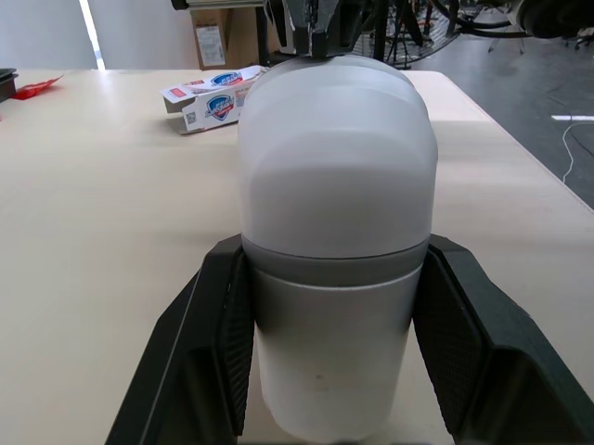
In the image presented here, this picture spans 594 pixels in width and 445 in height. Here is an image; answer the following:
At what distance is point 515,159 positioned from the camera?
0.319m

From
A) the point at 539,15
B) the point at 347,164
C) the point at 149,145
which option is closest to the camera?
the point at 347,164

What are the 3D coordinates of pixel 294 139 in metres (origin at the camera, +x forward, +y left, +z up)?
(0.068, 0.001, 0.015)

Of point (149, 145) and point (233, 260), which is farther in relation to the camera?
point (149, 145)

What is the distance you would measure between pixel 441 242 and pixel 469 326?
0.079 feet

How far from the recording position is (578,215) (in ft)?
0.818

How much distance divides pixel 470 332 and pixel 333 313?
0.084ft

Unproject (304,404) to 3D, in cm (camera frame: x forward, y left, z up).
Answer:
(9.2, -0.1, -4.6)

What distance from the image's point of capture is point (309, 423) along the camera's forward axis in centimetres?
9.5

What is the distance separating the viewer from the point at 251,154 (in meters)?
0.073

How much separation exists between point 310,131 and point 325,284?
0.097 feet

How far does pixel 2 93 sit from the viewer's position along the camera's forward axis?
47.5 centimetres

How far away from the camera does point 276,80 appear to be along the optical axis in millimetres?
81

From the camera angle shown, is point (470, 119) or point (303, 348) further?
point (470, 119)

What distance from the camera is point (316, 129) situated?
0.068 m

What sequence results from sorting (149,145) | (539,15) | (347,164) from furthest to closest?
(149,145) → (539,15) → (347,164)

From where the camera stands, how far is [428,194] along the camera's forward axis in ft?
0.240

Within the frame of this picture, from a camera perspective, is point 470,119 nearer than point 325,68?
No

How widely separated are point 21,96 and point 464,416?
0.631 meters

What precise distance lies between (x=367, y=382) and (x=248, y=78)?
0.355m

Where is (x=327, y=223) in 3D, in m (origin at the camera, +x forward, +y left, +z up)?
(0.068, -0.005, 0.000)

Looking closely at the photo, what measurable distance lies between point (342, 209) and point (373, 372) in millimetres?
44

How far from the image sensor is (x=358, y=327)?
78 mm
